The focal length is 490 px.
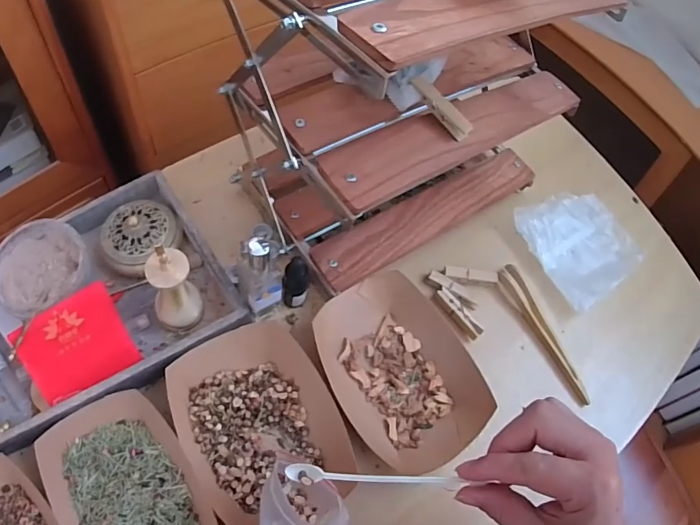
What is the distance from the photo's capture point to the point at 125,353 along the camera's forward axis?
37.3 centimetres

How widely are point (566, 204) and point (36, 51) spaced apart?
65.9 cm

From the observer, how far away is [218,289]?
435 millimetres

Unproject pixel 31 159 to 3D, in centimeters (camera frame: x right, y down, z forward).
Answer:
(-46.2, -16.2, 59.4)

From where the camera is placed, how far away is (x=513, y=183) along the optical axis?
20.58 inches

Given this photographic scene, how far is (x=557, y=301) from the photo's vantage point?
1.616 feet

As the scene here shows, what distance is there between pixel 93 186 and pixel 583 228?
27.59 inches

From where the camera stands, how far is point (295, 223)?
453mm

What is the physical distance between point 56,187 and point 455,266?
564mm

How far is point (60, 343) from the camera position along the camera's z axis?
34.4 cm

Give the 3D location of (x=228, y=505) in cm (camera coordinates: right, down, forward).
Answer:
(-8.4, 18.8, 33.2)

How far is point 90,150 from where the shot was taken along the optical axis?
0.593 m

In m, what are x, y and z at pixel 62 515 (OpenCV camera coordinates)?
(-0.218, 0.207, 0.298)

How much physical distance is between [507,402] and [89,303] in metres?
0.383

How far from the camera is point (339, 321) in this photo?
43.1 centimetres

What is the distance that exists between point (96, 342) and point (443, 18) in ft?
1.159

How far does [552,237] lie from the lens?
1.700ft
